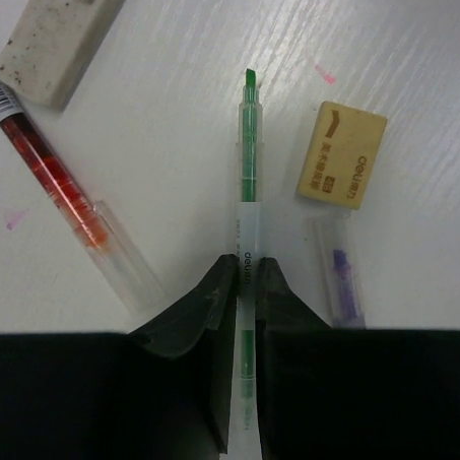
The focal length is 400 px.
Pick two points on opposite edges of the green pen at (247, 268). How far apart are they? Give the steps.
Physical span ≈ 14.2 cm
Edge pixels: (246, 429), (249, 69)
Span in the image = √((249 - 246)² + (429 - 69)²) = 360 px
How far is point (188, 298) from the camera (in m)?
0.10
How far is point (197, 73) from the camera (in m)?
0.14
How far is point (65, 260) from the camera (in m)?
0.15
